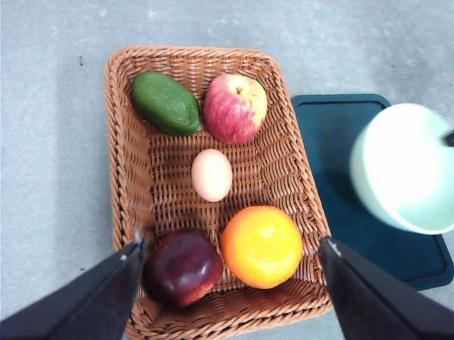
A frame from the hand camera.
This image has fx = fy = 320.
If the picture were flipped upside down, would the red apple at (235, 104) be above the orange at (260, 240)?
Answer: No
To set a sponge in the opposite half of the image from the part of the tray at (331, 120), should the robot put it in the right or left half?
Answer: Left
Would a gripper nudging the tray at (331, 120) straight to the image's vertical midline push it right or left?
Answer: Left
